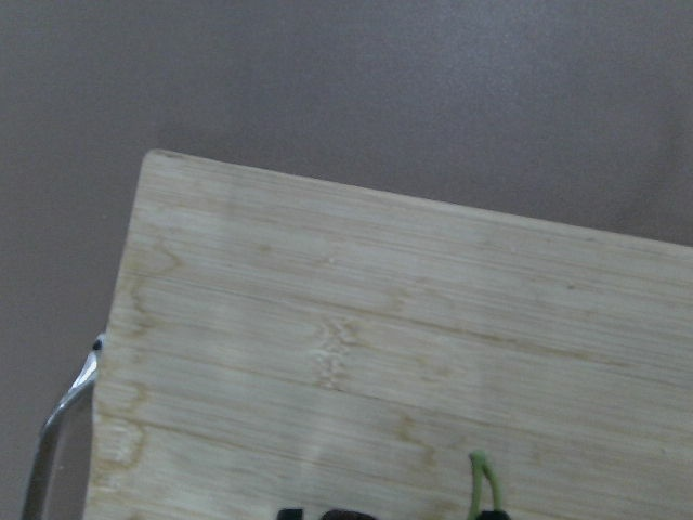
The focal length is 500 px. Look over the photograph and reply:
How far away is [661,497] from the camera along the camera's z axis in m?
0.15

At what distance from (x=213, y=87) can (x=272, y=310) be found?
0.08 metres

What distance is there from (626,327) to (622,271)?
0.02 metres

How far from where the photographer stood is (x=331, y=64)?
17.8 centimetres

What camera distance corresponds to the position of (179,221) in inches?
6.41

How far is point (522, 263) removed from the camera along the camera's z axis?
0.516ft

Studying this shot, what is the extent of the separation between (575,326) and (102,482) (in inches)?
6.16

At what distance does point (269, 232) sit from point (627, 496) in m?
0.14

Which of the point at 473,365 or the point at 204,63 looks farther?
the point at 204,63

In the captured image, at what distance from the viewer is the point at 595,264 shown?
0.16 metres

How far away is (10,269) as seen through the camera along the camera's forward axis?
0.589 ft

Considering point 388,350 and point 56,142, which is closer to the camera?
point 388,350

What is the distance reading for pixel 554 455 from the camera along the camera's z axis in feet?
0.50

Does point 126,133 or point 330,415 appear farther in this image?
point 126,133

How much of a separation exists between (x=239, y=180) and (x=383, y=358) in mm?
73

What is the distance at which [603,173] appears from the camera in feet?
0.56

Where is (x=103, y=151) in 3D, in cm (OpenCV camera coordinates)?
(-8.8, -3.9, 18.0)

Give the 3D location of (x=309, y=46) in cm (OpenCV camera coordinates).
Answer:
(-1.4, -7.6, 17.9)

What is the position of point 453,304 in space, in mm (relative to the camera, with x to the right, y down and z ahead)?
(33, 15, 157)

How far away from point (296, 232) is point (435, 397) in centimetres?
6.8

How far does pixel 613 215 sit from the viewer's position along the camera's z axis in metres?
0.17
